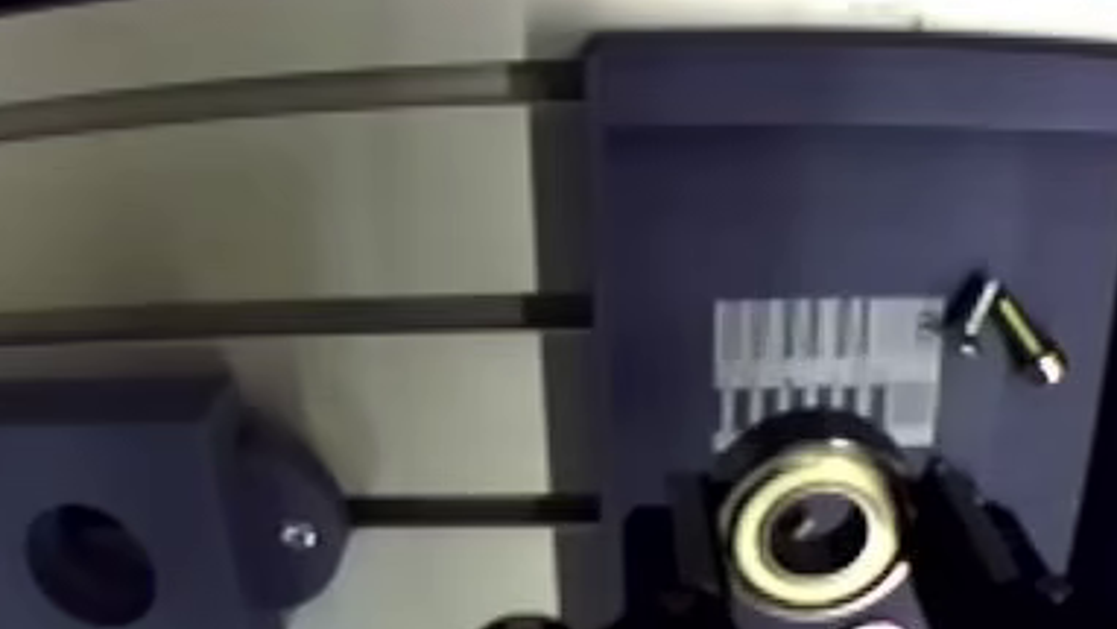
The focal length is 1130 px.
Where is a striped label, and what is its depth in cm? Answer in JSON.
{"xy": [805, 364], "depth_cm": 24.0}
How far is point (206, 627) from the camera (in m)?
0.25
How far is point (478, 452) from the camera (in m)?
0.26
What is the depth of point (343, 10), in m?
0.21
